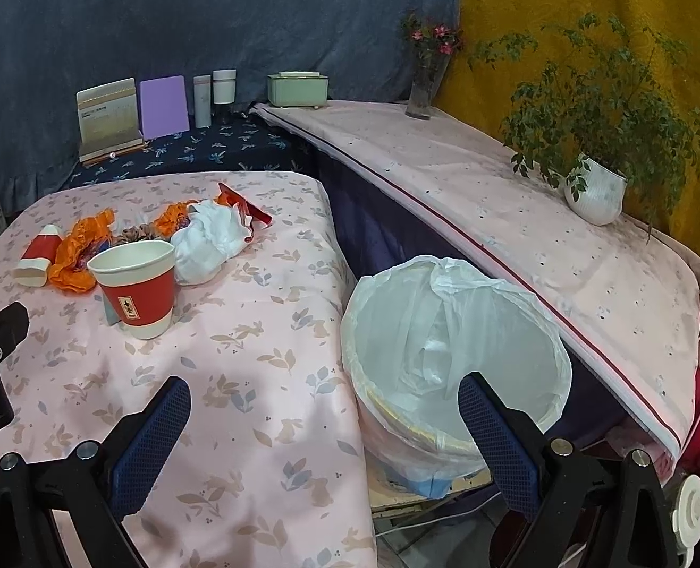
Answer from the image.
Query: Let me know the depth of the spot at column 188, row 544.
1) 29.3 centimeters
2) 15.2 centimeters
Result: 2
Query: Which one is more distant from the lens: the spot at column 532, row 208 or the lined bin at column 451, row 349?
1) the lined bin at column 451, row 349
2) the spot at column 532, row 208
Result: 2
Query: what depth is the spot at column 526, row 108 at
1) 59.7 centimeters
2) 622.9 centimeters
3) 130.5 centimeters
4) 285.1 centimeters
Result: 1
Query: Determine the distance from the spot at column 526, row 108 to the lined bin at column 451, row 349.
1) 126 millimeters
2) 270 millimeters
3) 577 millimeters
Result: 3
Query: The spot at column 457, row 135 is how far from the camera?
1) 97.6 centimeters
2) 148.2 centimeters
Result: 1
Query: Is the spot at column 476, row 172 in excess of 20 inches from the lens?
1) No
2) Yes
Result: 2
